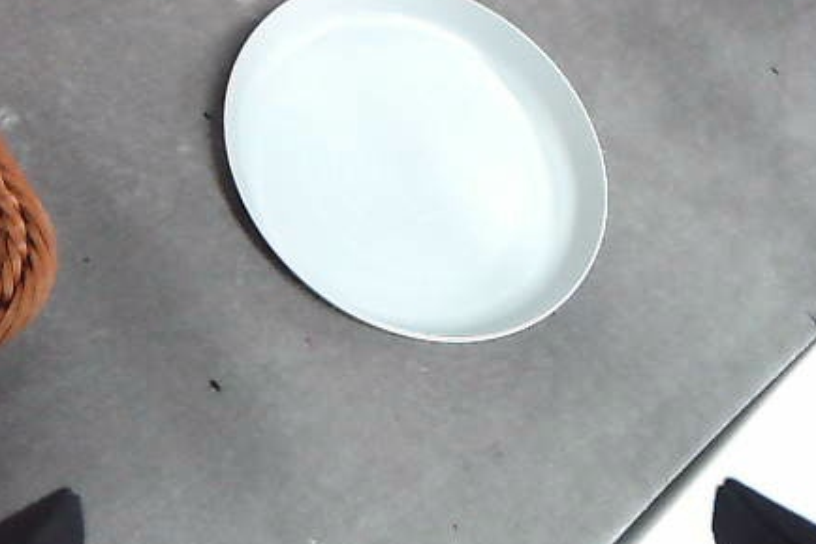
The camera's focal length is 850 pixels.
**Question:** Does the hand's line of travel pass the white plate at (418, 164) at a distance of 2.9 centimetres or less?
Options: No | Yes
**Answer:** Yes

